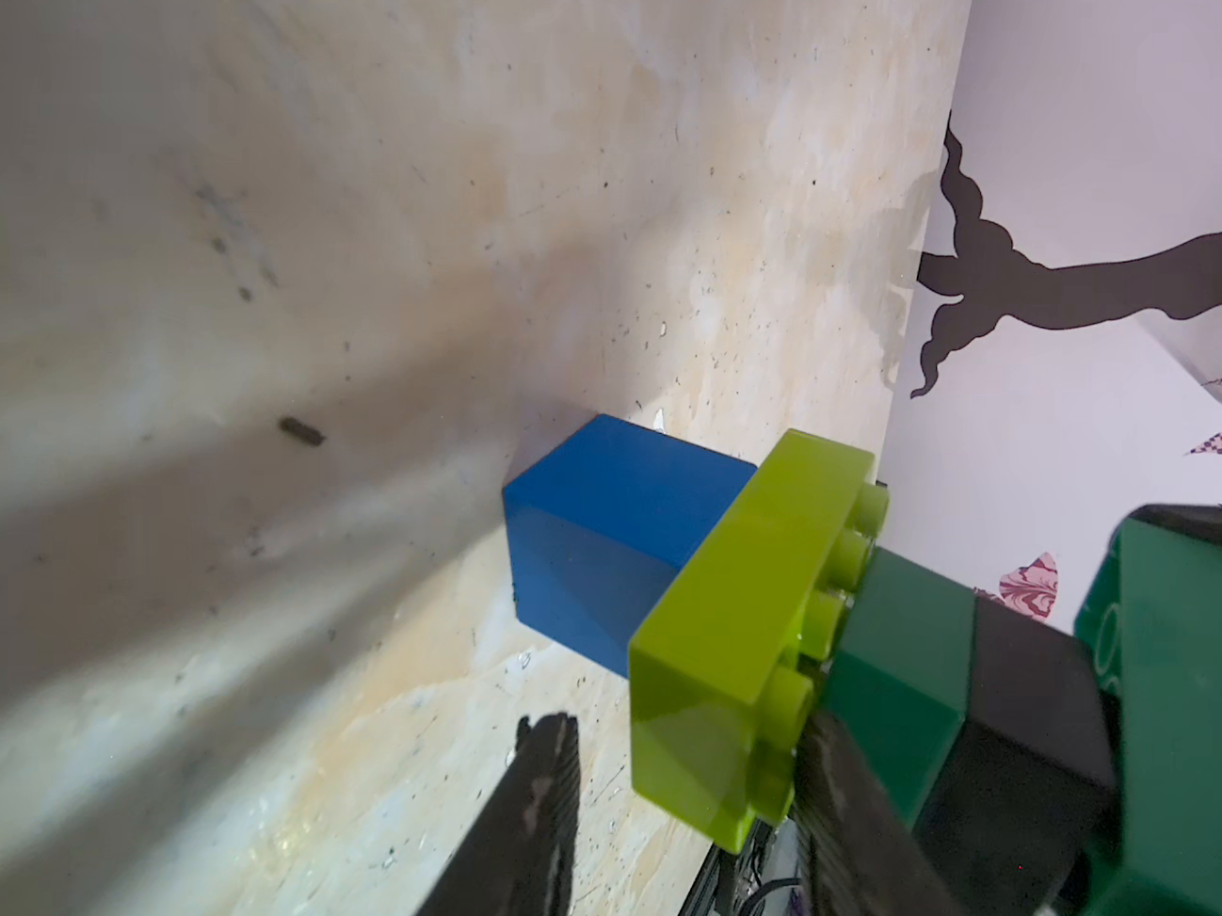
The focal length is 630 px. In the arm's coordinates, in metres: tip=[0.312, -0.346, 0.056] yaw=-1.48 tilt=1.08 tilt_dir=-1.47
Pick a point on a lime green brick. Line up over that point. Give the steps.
Lime green brick: at (748, 611)
Where the gripper would land: (677, 752)
Gap right in the picture ~ 0.012 m
Gap up in the picture ~ 0.020 m
Picture right, in the arm's axes = (cos(yaw), sin(yaw)) = (cos(-1.48), sin(-1.48)) = (0.091, -0.996)
Picture up, in the arm's axes = (-sin(yaw), cos(yaw)) = (0.996, 0.091)
Move = gap right * picture right + gap up * picture up = 0.012 * (0.091, -0.996) + 0.020 * (0.996, 0.091) = (0.021, -0.010) m
Goal = tip + move = (0.312, -0.346) + (0.021, -0.010) = (0.333, -0.356) m
Length of the move = sqrt(0.021**2 + (-0.010)**2) = 0.023 m
Lined up to begin with (within 0.02 m)? 0.023 >= 0.02, so no
